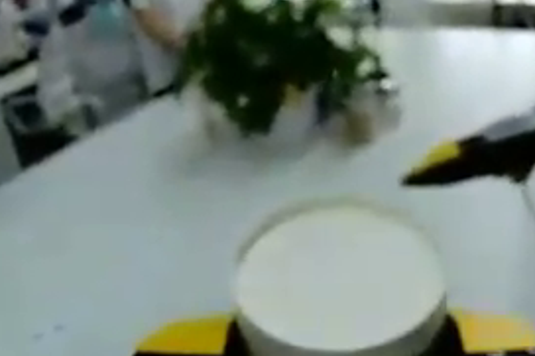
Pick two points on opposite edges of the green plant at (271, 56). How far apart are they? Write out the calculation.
Actual span ~ 29.8 cm
Endpoints: (211, 99), (343, 7)
Apparent span = sqrt((343 - 211)**2 + (99 - 7)**2) = 161 px
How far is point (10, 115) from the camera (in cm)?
206.6
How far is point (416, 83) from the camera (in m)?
1.120
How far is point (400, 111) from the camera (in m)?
0.868
